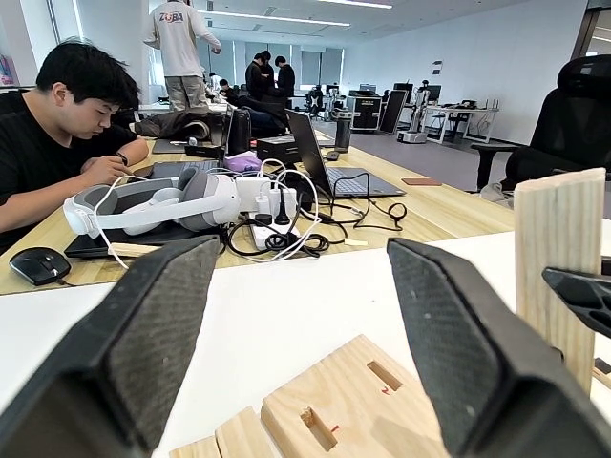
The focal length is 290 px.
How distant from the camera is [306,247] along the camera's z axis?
1.772ft

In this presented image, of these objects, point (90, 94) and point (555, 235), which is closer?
point (555, 235)

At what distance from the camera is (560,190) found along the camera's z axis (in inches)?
5.62

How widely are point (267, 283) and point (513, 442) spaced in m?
0.424

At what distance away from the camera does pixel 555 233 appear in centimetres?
14.8

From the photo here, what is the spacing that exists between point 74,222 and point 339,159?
3.713 feet

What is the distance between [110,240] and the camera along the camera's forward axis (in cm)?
50.9

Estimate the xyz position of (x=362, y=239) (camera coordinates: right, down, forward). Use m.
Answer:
(0.127, 0.008, 0.625)

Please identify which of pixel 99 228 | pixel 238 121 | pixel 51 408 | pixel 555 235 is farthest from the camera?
pixel 238 121

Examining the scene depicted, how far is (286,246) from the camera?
53.6cm

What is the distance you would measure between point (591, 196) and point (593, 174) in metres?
0.012

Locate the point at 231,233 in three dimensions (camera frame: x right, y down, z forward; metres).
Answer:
(-0.148, -0.006, 0.593)

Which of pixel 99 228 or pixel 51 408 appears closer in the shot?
pixel 51 408

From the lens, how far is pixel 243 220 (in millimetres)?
618

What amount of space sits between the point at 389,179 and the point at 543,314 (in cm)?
97.5

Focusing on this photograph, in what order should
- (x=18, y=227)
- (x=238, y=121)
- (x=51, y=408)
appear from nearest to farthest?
1. (x=51, y=408)
2. (x=18, y=227)
3. (x=238, y=121)

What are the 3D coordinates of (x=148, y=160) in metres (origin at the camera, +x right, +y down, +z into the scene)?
(-0.638, -0.310, 1.197)

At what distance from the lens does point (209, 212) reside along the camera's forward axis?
0.534m

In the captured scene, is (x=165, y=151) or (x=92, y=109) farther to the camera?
(x=165, y=151)

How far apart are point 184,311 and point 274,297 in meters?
0.362

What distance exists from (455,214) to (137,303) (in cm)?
85.0

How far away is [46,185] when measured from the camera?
812 mm

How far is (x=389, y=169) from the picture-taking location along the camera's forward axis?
1232 mm
